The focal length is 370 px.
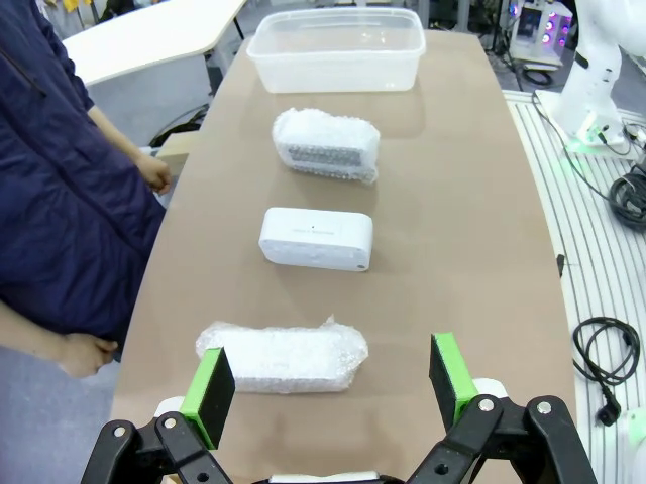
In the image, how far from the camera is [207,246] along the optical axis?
51.7 cm

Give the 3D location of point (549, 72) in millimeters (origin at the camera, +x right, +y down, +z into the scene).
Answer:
(1649, -1297, 2126)

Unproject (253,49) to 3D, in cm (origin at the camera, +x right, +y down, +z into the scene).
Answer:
(-13.6, -37.5, 61.6)

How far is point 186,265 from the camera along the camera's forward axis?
0.504 metres

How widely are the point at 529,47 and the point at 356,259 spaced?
2.735 meters

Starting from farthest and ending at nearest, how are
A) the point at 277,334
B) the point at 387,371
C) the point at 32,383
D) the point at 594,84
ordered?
1. the point at 32,383
2. the point at 594,84
3. the point at 387,371
4. the point at 277,334

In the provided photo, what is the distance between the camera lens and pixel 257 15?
105.80 inches

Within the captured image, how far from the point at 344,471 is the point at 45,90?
64.2 centimetres

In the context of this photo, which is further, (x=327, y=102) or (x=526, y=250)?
(x=327, y=102)

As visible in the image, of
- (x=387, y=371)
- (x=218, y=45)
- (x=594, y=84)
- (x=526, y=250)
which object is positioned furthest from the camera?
(x=218, y=45)

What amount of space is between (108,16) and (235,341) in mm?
4392

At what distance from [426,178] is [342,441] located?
0.389 meters

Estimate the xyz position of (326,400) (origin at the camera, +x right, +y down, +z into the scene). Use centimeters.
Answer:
(0.1, 17.5, 39.6)

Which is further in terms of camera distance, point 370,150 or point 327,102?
point 327,102

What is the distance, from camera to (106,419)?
1.292 m

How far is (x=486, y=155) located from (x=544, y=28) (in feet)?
8.055

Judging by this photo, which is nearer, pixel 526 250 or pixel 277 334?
pixel 277 334

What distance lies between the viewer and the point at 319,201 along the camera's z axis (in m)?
0.539

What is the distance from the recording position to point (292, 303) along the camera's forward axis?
1.513 ft

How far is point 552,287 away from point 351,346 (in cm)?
30.0

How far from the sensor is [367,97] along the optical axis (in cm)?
65.3

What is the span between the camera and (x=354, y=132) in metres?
0.493

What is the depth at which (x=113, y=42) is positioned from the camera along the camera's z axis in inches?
40.63
